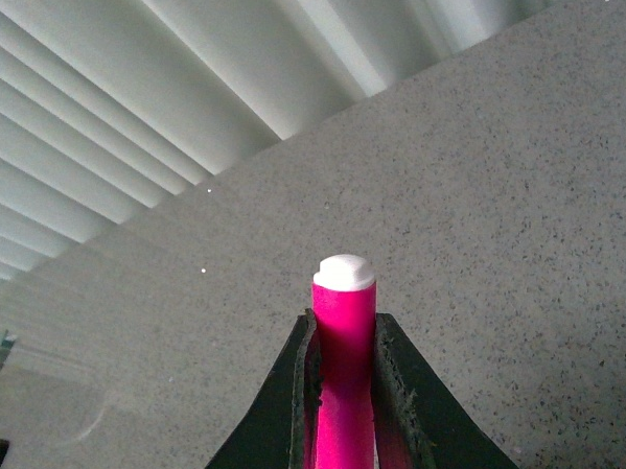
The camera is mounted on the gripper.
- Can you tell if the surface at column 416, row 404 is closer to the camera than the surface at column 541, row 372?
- Yes
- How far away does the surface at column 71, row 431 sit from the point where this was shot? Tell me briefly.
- Maybe 0.501 m.
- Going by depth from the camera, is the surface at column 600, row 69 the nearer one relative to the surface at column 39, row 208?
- Yes
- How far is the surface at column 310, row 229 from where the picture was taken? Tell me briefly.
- Estimated at 0.422 m.
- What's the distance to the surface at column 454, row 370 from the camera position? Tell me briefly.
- Depth: 0.262 m.
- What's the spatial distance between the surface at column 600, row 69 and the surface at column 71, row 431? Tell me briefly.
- Around 0.655 m.
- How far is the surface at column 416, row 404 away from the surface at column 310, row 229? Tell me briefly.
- Best guess: 0.355 m.
